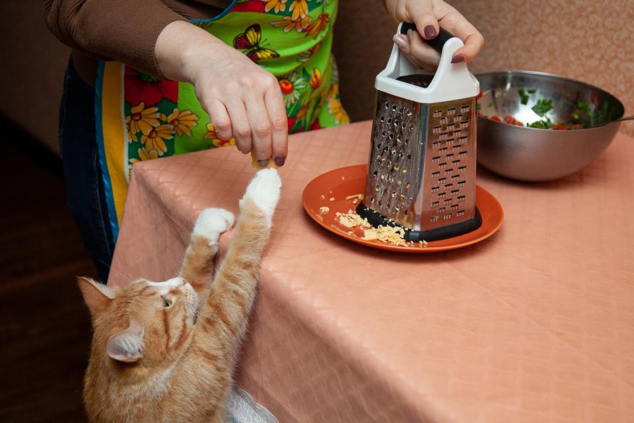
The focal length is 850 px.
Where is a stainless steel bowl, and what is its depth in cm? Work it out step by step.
Position in the image: (541, 142)
Opposite edges: (478, 126), (619, 125)
Apparent size = √((619 − 478)² + (126 − 125)²) = 141 px
True size ≈ 17.0 cm
Depth = focal length × true size ÷ apparent size = 850 × 17.0 ÷ 141 = 102.5 cm
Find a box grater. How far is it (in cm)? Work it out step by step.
Position in the image: (424, 146)
Opposite edges: (414, 27), (420, 239)
Apparent size = √((420 − 414)² + (239 − 27)²) = 212 px
True size ≈ 22.5 cm
Depth = focal length × true size ÷ apparent size = 850 × 22.5 ÷ 212 = 90.2 cm
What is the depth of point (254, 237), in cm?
90.7
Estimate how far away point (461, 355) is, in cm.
78.0
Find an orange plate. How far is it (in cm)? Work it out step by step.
Position in the image: (357, 184)
Opposite edges: (302, 196), (496, 230)
Apparent size = √((496 − 302)² + (230 − 196)²) = 197 px
True size ≈ 22.6 cm
Depth = focal length × true size ÷ apparent size = 850 × 22.6 ÷ 197 = 97.5 cm
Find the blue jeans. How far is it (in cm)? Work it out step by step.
Position in the image: (85, 170)
Opposite edges: (69, 61), (103, 281)
Apparent size = √((103 − 69)² + (281 − 61)²) = 223 px
True size ≈ 31.4 cm
Depth = focal length × true size ÷ apparent size = 850 × 31.4 ÷ 223 = 119.7 cm
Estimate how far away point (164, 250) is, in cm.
103.6
